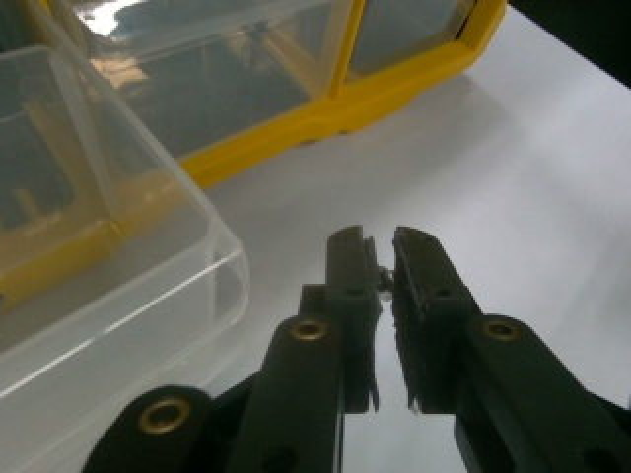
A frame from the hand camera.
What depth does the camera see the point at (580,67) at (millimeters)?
343 millimeters.
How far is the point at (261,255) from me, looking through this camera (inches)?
7.9 inches.
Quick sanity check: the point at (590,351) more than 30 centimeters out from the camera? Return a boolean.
False
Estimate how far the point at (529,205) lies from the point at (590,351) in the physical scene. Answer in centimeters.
8.9 centimeters.
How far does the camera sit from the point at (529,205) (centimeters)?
24.8 centimeters.
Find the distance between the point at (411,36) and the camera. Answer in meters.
0.251 meters.
